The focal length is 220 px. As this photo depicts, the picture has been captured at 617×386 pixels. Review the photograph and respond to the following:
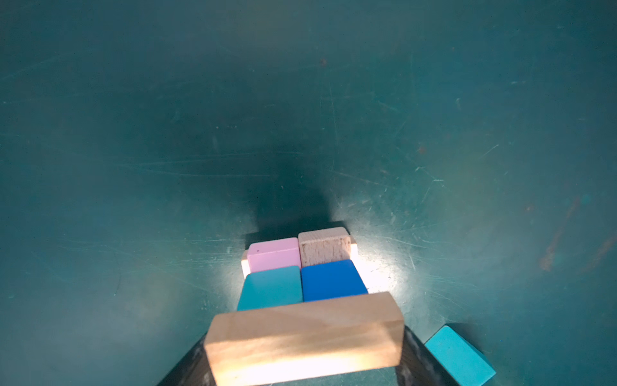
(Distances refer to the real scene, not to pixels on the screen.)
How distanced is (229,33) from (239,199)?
0.087 m

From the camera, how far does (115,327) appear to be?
0.533 feet

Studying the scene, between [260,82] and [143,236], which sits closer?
[260,82]

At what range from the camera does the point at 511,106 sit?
5.42 inches

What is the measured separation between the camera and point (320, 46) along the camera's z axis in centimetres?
12.2

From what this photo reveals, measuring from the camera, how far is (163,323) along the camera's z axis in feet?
0.539

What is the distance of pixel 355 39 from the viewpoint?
0.400 ft

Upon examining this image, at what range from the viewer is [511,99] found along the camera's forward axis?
13.6 centimetres

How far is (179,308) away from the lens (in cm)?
16.2

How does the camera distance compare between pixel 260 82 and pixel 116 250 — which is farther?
pixel 116 250

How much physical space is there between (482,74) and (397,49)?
5.5 cm

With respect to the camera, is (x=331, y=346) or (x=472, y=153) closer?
(x=331, y=346)

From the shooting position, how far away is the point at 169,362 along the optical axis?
0.574ft

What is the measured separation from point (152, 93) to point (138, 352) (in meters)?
0.179

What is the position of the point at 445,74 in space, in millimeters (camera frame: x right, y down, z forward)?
(85, -77, 130)

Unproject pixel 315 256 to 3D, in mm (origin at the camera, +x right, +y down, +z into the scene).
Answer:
(6, 24, 124)

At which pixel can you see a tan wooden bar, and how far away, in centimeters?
(304, 337), 7.9 centimeters

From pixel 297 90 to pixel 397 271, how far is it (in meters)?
0.139
